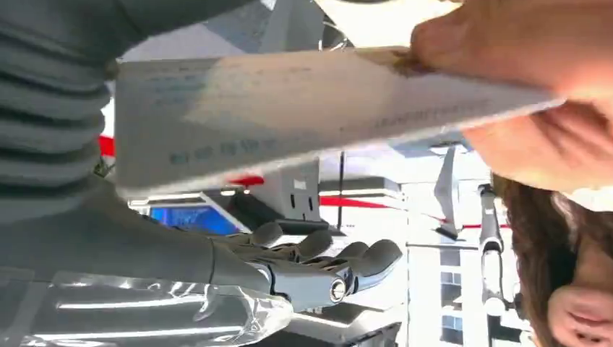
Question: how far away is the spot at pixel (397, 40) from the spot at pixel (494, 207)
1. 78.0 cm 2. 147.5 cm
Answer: 2. 147.5 cm

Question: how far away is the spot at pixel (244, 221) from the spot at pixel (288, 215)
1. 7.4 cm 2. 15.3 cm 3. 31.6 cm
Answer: 2. 15.3 cm

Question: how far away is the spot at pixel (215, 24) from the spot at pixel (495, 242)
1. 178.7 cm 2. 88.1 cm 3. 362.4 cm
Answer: 1. 178.7 cm

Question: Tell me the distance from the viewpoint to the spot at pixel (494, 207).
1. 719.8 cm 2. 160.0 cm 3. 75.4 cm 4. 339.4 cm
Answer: 2. 160.0 cm

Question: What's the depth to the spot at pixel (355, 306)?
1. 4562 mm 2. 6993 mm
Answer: 1. 4562 mm

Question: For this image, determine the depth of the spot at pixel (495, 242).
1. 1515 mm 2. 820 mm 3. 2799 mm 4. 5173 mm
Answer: 1. 1515 mm

